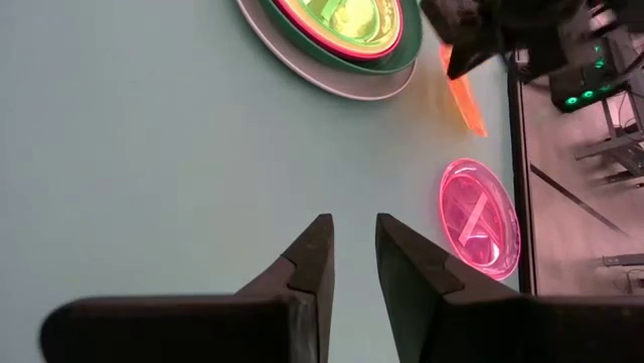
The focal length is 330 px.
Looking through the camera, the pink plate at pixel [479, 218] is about 0.43 m away.
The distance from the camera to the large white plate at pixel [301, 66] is 0.33 m.
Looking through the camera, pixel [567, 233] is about 2.35 m away.
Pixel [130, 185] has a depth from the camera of 0.23 m.
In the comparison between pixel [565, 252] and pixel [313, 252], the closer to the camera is pixel [313, 252].
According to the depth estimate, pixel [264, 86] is 0.32 m from the camera.
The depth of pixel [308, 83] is 0.35 m.
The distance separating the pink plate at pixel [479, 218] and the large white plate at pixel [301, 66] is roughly 0.30 m.
